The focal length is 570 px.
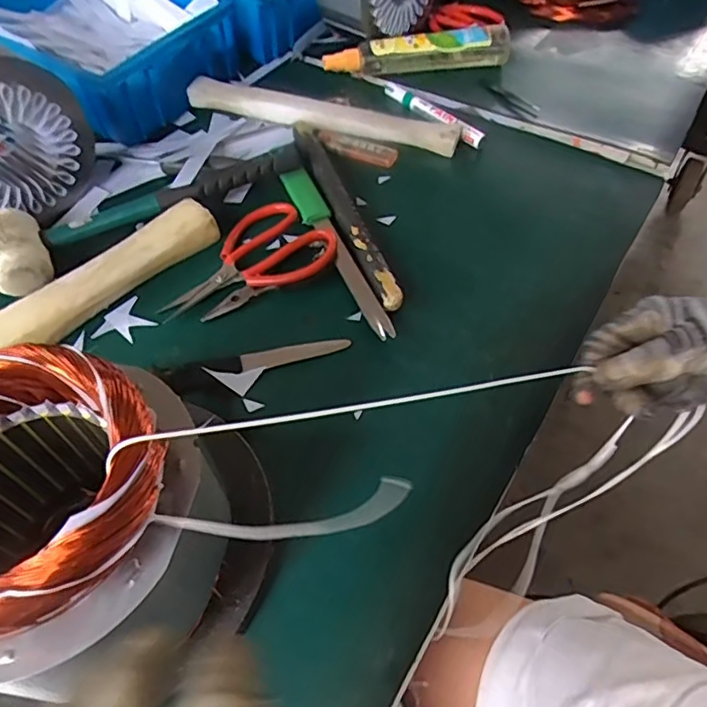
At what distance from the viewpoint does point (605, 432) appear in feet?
1.309

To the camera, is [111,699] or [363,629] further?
[363,629]

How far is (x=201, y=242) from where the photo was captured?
0.495 metres

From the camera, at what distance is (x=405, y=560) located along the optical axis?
35.2cm

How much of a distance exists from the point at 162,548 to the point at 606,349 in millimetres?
288

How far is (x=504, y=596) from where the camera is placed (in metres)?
0.537

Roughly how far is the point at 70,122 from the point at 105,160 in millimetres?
73

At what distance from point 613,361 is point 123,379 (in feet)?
0.935

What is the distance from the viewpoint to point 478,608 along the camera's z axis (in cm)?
51.8

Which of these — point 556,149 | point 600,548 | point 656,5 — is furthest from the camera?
point 600,548

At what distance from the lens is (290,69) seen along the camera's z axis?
0.663m

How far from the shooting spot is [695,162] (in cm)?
149.3

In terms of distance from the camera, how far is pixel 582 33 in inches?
28.76

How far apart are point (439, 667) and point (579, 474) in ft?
0.771

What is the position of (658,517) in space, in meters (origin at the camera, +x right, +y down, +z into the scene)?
(0.573, 0.309, 1.066)

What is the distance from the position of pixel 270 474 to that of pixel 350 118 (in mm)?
390

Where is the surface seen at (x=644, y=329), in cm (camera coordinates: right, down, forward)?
(18.6, -1.5, 36.2)

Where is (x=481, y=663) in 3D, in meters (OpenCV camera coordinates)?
(0.110, 0.268, 0.489)

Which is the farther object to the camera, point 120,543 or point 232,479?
point 232,479

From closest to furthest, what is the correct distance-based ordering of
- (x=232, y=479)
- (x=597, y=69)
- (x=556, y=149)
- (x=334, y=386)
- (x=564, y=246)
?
1. (x=232, y=479)
2. (x=334, y=386)
3. (x=564, y=246)
4. (x=556, y=149)
5. (x=597, y=69)

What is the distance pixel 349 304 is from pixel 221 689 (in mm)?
334

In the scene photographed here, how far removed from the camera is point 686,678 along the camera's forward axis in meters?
0.442

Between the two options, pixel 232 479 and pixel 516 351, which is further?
pixel 516 351
